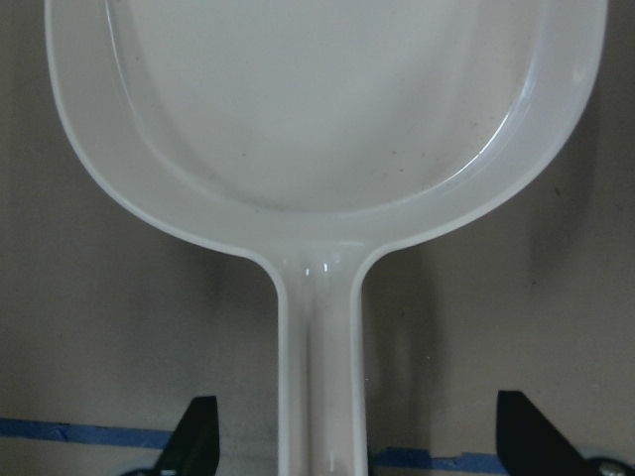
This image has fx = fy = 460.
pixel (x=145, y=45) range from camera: 0.23 meters
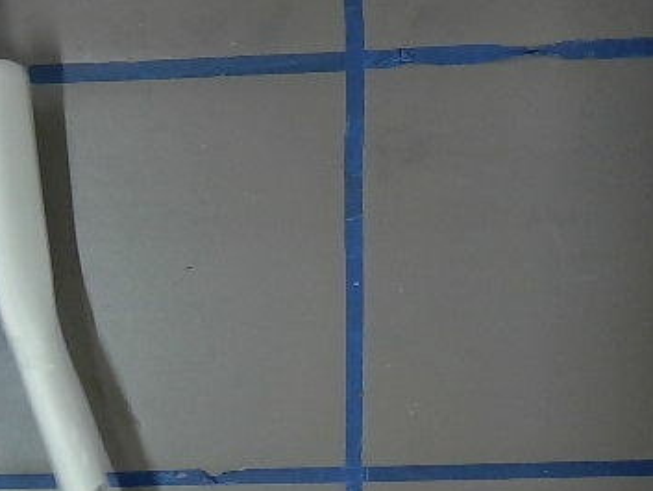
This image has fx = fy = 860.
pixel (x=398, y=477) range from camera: 0.51 meters
